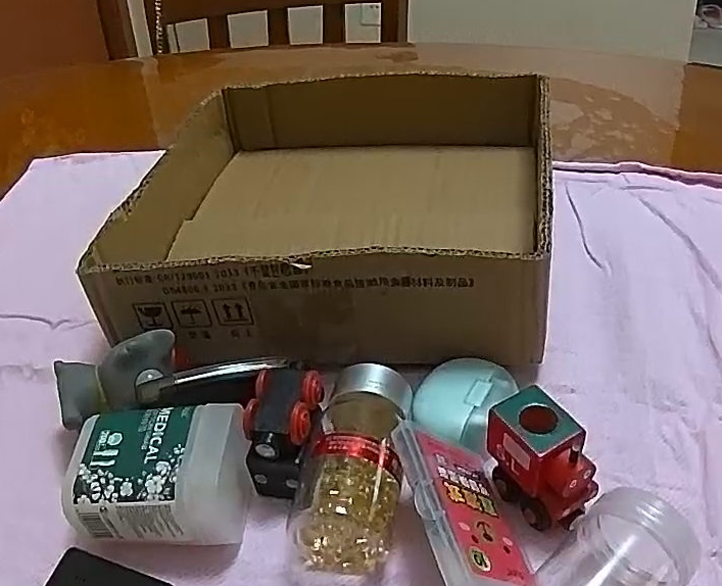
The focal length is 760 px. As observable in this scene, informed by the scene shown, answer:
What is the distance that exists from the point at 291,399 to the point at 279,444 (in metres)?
0.022

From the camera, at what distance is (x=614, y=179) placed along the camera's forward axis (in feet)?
1.803

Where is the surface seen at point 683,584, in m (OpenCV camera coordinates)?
(0.140, 0.125, 0.292)

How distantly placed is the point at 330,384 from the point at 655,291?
205 mm

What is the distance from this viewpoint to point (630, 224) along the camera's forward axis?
0.503 metres

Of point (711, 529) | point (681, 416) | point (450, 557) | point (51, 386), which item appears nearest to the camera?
point (450, 557)

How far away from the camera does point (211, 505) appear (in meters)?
0.320

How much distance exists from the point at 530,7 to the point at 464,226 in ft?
6.247

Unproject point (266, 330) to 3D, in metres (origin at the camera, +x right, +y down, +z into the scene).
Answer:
(-0.051, 0.019, 0.408)

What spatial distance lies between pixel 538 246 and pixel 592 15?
2022mm

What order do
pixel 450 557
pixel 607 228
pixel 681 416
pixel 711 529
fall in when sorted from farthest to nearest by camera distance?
pixel 607 228 > pixel 681 416 > pixel 711 529 > pixel 450 557

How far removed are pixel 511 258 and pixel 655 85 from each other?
1.467 feet

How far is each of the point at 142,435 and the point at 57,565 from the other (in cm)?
7.7

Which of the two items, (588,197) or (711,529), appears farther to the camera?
(588,197)

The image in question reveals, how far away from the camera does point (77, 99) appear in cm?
81.3

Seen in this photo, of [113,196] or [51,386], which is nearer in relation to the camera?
[51,386]

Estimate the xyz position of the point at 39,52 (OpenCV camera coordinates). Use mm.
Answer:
(-945, -733, 2011)

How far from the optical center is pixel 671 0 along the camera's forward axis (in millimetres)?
2020

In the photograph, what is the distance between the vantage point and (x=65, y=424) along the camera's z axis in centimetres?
37.4

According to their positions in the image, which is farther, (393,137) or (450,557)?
(393,137)

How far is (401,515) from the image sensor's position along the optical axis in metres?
0.342

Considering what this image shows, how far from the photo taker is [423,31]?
228.2cm

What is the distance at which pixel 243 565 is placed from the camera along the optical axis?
0.331 m
